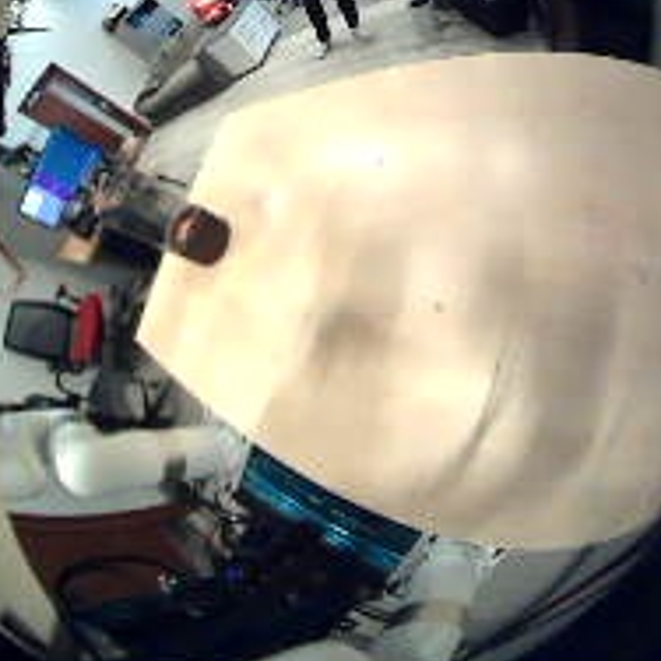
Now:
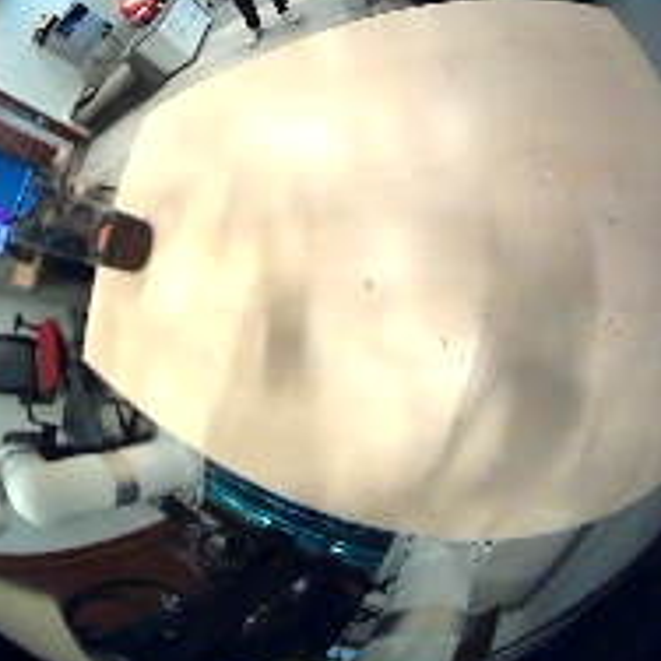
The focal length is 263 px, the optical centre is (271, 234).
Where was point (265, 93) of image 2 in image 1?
[345, 117]
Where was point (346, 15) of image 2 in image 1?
[417, 39]
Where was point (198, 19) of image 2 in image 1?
[268, 25]
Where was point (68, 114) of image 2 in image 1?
[132, 103]
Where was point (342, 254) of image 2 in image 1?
[408, 274]
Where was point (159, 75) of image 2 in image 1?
[226, 76]
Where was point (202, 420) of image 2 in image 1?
[257, 411]
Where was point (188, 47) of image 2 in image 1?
[256, 52]
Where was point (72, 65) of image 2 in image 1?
[139, 56]
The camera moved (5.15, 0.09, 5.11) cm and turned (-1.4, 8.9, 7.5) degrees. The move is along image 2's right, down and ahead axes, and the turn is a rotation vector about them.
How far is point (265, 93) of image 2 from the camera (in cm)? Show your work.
In image 1: (345, 117)
Lens distortion: too large to triangulate
Depth by eye ≈ 46.2 cm
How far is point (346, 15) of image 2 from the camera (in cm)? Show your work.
In image 1: (417, 39)
Lens distortion: too large to triangulate
Depth by eye ≈ 146.3 cm
